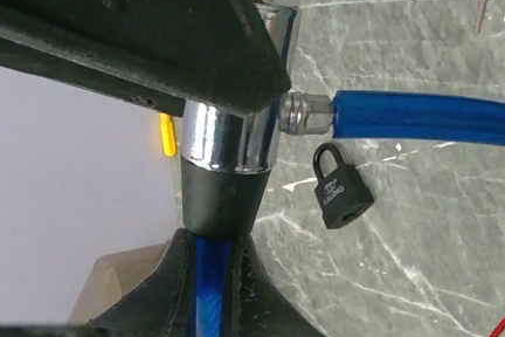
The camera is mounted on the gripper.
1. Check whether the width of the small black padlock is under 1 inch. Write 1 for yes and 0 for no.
0
